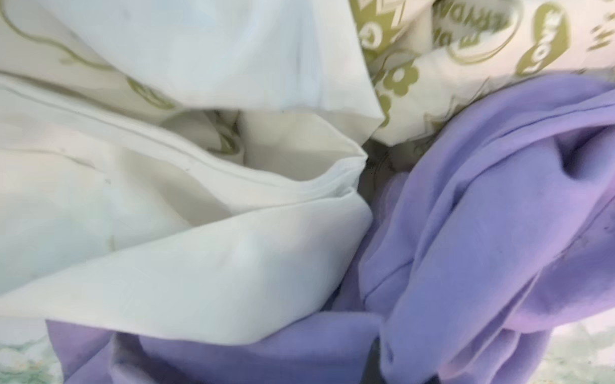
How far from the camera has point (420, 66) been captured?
0.132 meters

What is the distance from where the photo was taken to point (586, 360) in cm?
21.4

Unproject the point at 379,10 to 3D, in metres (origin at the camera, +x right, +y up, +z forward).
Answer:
(0.030, 0.070, 0.132)

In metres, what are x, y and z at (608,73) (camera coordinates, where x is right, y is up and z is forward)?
(0.140, 0.051, 0.125)

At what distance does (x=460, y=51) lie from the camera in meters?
0.121

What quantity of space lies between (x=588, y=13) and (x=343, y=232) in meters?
0.131

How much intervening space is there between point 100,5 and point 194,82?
2.4cm

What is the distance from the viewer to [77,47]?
0.110 meters

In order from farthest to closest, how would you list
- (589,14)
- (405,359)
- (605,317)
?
(605,317), (589,14), (405,359)

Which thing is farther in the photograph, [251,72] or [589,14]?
[589,14]

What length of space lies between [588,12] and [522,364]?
0.153m

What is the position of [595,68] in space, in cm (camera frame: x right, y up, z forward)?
(13.0, 5.2, 12.3)

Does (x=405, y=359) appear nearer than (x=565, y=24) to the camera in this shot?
Yes

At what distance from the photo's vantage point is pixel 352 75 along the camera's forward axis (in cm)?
12.8

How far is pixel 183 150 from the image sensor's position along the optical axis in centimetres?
12.5

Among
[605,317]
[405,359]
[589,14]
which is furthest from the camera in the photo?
[605,317]

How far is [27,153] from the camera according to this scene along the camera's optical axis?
13.5 cm

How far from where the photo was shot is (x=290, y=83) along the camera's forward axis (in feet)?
0.325

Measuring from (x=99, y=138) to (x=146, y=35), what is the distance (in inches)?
1.83

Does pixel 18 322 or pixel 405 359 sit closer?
pixel 405 359

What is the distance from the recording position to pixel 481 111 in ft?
0.391

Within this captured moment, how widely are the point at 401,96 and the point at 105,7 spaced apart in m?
0.100

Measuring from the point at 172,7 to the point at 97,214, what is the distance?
0.268ft
